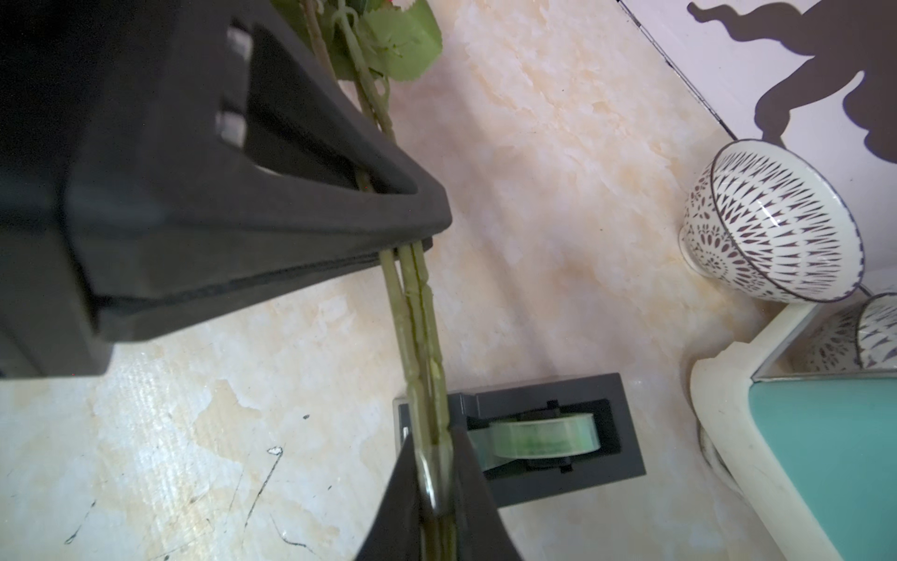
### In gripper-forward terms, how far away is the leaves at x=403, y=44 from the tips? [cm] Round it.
around 9 cm

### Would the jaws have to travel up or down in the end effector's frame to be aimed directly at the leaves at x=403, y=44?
up

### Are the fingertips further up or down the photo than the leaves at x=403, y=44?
down

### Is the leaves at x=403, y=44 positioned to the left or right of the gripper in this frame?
left

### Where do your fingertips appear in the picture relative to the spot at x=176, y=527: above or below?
above

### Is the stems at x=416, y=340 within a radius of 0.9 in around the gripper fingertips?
no

